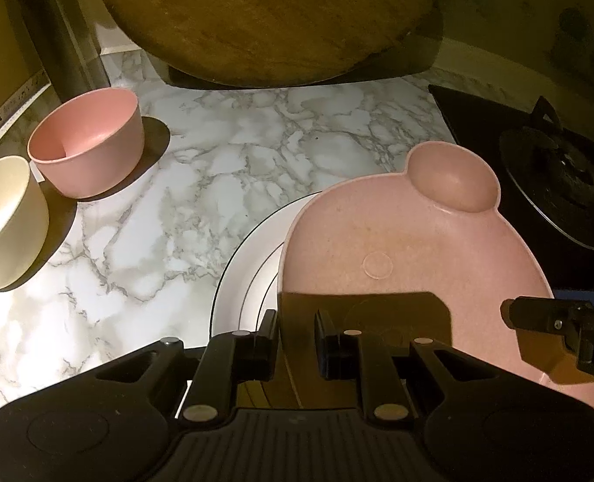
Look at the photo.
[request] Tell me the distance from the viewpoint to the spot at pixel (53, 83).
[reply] 257 mm.
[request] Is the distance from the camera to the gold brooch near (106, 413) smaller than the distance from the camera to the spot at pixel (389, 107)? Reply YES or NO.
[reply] I don't see the gold brooch anywhere in the frame.
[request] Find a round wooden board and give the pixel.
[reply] (265, 15)
